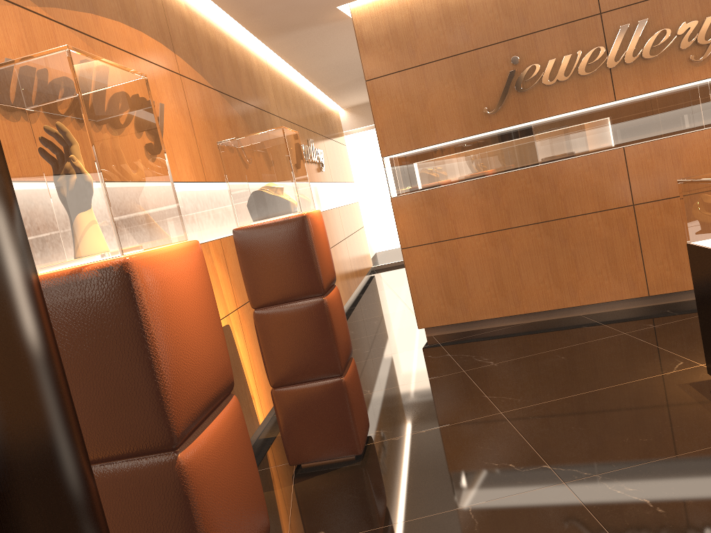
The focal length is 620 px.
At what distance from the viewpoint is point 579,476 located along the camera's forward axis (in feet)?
9.62

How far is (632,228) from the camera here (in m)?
5.46

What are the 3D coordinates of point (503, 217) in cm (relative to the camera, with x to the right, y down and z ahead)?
(139, -46, 577)

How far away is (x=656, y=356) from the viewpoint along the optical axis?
4280 mm

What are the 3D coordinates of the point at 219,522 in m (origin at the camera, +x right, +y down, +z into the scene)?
(-0.35, 0.66, 1.58)

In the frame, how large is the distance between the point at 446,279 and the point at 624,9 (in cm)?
280

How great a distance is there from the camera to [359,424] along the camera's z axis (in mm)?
3668

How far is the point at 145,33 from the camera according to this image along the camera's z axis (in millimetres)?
3776

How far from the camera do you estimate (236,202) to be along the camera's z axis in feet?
11.7

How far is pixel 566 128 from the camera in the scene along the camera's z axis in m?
5.48

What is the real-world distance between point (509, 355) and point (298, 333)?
7.15ft

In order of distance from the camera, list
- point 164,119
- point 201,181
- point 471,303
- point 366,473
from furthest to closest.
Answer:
1. point 471,303
2. point 201,181
3. point 164,119
4. point 366,473

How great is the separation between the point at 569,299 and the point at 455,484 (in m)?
3.10

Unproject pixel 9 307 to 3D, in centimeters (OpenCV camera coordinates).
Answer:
(-17, 2, 31)

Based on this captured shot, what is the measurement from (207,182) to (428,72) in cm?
256

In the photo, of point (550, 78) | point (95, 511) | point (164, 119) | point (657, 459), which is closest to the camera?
point (95, 511)

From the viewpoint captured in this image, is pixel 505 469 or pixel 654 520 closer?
pixel 654 520

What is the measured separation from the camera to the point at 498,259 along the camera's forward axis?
230 inches

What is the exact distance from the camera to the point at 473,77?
5.64 m

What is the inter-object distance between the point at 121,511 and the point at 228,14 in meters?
4.94

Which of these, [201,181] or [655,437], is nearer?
[655,437]

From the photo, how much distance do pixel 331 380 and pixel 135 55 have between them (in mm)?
2212

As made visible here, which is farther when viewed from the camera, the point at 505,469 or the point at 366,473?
the point at 366,473
